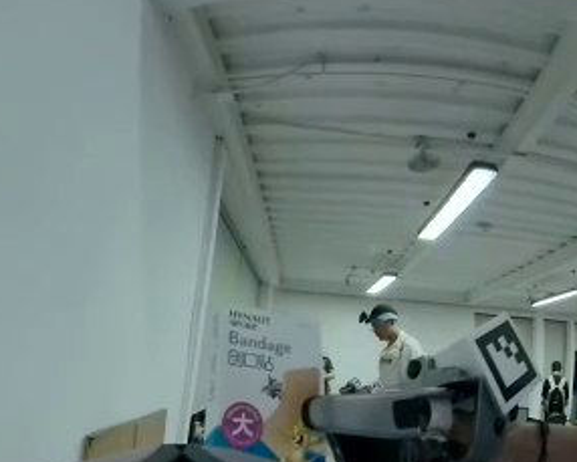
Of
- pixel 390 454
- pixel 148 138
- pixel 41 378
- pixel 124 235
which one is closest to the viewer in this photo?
pixel 390 454

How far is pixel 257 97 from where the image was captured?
2075 mm

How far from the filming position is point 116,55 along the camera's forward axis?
0.87 m

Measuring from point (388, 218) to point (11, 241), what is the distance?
355.4cm

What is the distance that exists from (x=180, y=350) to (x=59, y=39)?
4.686 ft

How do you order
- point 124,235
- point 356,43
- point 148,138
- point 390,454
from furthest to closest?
point 356,43, point 148,138, point 124,235, point 390,454

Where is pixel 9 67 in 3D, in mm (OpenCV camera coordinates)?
(-546, -396, 452)

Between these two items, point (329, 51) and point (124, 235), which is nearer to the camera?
point (124, 235)

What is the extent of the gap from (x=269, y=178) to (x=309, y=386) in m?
2.84

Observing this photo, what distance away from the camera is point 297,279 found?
18.107 feet

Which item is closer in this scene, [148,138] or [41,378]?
[41,378]

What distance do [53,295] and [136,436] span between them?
0.70 metres

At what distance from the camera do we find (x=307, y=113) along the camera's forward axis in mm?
2232

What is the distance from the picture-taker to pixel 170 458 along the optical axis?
0.08m

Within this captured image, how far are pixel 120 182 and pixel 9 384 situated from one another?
706 millimetres

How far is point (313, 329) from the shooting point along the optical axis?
0.802 ft

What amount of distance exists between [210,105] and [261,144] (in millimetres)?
768

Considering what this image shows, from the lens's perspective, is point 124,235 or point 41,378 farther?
point 124,235

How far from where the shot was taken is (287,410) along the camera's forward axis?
19.7cm

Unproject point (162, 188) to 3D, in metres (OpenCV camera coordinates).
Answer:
(-0.520, -0.196, 1.230)

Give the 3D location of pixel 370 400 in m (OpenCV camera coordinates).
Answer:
(0.064, 0.114, 0.200)

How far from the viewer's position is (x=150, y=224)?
1.12 meters

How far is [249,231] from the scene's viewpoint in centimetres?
344.9
